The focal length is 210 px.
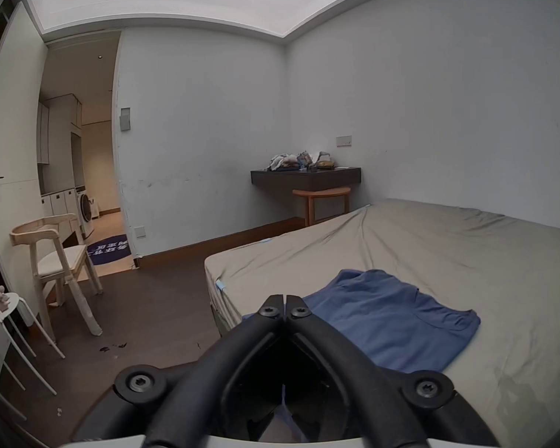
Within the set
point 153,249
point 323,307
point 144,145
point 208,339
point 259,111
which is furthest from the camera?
point 259,111

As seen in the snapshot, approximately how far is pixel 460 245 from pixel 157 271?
2.10 meters

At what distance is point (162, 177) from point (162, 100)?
715 millimetres

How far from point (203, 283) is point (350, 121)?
1.85m

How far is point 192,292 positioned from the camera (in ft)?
4.50

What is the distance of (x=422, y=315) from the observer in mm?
406

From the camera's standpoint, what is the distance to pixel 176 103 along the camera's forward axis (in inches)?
61.92

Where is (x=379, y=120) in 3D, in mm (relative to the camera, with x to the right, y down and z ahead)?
(822, -837, 1462)

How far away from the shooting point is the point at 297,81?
206.1 cm

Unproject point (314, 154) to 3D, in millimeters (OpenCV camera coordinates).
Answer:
(325, -648, 1884)

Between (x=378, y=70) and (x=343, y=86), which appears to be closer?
(x=378, y=70)

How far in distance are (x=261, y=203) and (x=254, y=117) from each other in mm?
960

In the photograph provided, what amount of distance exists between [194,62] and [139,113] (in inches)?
29.24

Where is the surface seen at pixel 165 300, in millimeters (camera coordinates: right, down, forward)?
(-787, 543, 1264)

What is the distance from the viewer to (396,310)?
0.44m

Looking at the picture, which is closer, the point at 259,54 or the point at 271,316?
the point at 271,316

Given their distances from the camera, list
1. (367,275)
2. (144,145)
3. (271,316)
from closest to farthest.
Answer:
(271,316), (367,275), (144,145)

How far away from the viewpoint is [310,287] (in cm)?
59.8

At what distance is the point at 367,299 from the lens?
1.603 feet

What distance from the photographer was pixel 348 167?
1.84m

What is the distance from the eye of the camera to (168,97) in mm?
1514

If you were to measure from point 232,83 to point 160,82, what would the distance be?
75.4cm

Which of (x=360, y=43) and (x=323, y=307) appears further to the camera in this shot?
(x=360, y=43)
